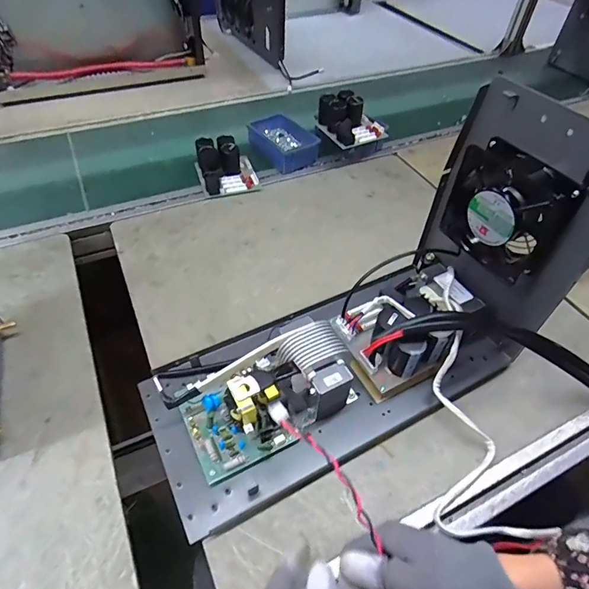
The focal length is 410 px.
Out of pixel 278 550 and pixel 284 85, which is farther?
pixel 284 85

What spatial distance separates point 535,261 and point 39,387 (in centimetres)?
60.8

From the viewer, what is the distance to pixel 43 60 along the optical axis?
3.849ft

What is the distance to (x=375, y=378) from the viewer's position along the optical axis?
502mm

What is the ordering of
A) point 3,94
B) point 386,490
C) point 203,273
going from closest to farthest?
point 386,490, point 203,273, point 3,94

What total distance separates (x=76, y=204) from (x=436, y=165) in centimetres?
71.4

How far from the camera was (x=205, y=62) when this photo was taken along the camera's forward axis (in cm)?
111.9

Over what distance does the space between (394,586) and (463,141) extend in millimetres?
456

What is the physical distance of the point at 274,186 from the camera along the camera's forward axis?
2.592ft

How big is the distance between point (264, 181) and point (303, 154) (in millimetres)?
93

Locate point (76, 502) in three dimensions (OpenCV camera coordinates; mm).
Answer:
(-226, 216, 428)

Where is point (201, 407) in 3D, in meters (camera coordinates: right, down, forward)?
(-0.107, 0.129, 0.471)

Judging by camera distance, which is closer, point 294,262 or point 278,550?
point 278,550

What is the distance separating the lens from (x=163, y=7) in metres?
1.098

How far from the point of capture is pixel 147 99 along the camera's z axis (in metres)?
1.065

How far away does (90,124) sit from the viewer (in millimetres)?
962

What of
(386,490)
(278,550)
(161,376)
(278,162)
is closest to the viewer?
(278,550)

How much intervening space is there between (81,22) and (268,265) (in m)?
0.981

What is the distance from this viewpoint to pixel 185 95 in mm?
1103

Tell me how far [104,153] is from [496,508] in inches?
36.25

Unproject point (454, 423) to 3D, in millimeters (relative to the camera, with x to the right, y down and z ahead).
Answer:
(193, 155, 495)

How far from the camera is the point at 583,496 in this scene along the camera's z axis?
1215 millimetres

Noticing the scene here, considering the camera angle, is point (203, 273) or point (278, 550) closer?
point (278, 550)
